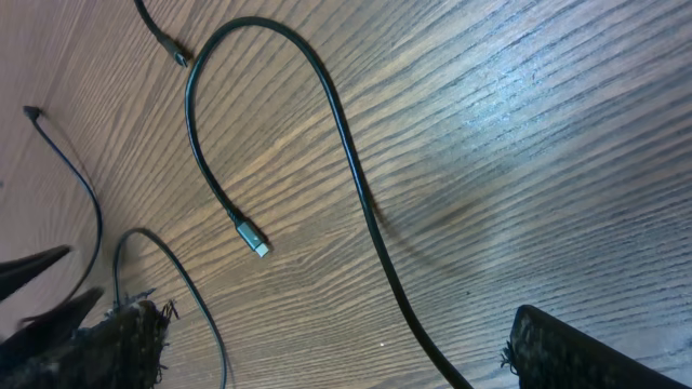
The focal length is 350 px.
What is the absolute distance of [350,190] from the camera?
0.202 meters

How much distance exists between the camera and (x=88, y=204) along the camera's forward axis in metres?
0.385

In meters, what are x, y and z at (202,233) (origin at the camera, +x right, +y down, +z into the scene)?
(-0.114, 0.033, 0.284)

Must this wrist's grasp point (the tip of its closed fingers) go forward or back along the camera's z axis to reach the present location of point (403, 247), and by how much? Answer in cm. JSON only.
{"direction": "forward", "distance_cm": 9.6}

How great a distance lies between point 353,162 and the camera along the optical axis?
196 mm

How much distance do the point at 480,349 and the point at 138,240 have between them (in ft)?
1.037

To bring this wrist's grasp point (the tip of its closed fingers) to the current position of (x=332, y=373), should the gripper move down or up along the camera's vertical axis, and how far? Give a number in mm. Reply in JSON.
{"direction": "down", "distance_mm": 88}

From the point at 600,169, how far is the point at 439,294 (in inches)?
3.72

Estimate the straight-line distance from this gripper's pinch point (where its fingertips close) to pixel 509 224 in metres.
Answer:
0.103

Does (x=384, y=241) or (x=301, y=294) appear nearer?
(x=384, y=241)

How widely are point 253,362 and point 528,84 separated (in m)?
0.273

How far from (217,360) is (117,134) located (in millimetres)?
226

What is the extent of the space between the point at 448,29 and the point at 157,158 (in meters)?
0.252

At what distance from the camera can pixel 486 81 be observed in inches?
6.07

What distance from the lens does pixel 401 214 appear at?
18.8 centimetres

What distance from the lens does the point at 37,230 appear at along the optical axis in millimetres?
484

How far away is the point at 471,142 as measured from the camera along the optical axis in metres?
0.162

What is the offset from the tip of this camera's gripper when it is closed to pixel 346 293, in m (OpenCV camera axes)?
(0.002, 0.028, 0.124)

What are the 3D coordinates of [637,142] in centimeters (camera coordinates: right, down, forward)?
(11.1, -1.9, 13.1)

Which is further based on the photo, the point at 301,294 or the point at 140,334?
the point at 301,294

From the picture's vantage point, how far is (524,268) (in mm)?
161

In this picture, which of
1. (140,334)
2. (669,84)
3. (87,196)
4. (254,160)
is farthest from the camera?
(87,196)

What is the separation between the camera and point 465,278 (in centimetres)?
17.7

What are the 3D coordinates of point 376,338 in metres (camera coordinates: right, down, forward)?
(0.020, 0.089, 0.213)

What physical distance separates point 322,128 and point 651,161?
0.490 feet

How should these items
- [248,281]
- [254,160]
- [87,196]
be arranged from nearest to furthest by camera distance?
[254,160] < [248,281] < [87,196]

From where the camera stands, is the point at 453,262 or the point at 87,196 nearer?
the point at 453,262
